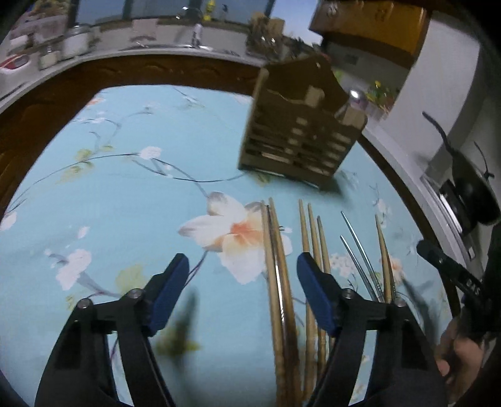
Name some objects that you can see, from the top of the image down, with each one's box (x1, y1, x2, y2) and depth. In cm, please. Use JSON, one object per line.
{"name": "wooden chopstick", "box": [269, 198, 302, 407], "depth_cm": 12.7}
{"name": "metal chopstick", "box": [341, 211, 385, 302], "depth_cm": 18.7}
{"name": "wooden chopstick", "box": [375, 214, 396, 303], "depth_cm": 18.3}

